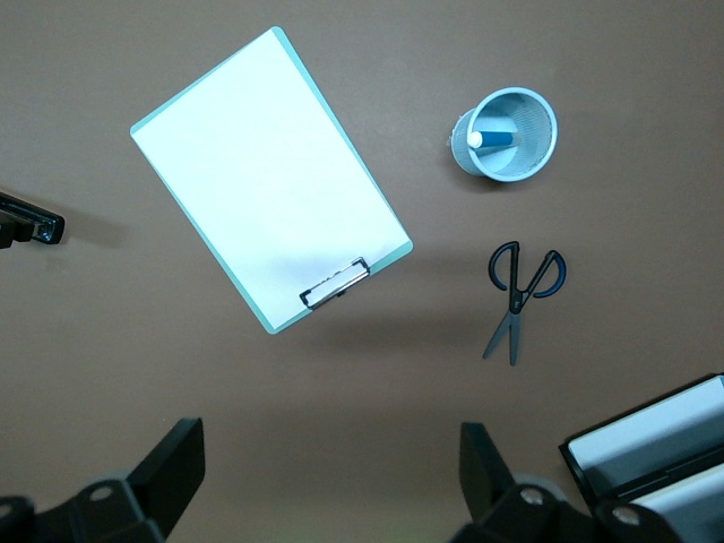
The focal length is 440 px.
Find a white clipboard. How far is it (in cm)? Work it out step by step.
Location: (250, 149)
Endpoints: (202, 77), (347, 286)
Apparent size = √((347 − 202)² + (286 − 77)²) = 254 px
Physical size ≈ 30.4 cm
Distance from the camera = focal length × physical size / apparent size = 440 × 30.4 / 254 = 52.7 cm
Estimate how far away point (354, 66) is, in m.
0.511
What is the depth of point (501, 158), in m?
0.517
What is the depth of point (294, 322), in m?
0.573
